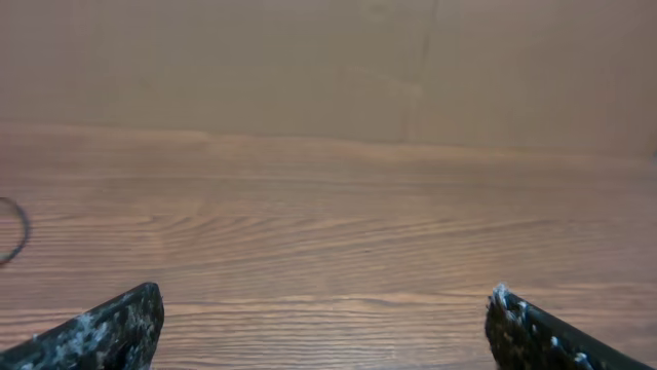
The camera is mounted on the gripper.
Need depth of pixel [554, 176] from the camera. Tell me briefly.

Depth: 62.5 cm.

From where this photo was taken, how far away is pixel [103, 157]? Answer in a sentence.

The depth is 46.3 cm.

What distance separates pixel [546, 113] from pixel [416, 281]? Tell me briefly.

Around 56.7 cm, point to point.

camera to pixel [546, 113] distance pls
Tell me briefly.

69.3 cm, roughly.

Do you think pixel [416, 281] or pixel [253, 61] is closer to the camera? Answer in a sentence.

Pixel [416, 281] sits closer.

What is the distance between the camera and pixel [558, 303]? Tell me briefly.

Looks like 33.8 cm.

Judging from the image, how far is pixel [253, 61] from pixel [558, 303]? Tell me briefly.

~52.4 cm

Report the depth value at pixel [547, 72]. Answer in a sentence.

Its depth is about 64.8 cm.

